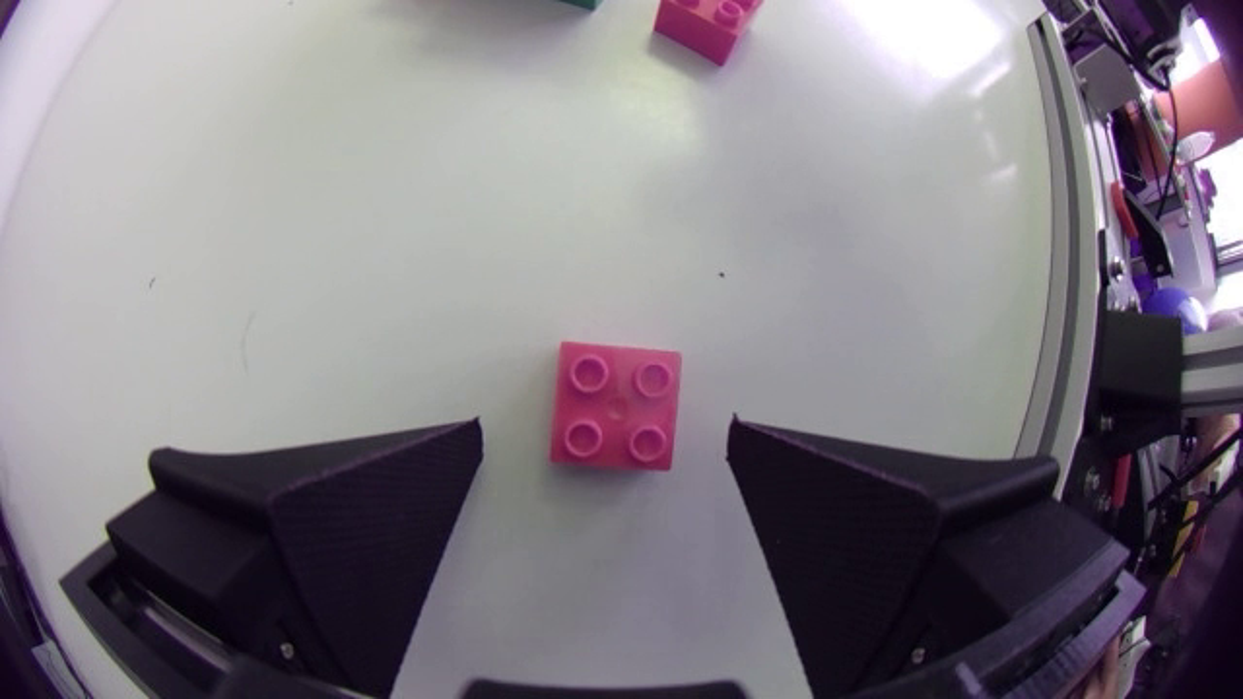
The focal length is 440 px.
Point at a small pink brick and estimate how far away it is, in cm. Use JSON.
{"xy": [618, 406], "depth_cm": 10.8}
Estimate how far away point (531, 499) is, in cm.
12.3
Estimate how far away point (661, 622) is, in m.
0.120
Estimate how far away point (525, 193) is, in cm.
13.4
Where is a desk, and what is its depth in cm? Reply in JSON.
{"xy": [391, 233], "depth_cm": 12.9}
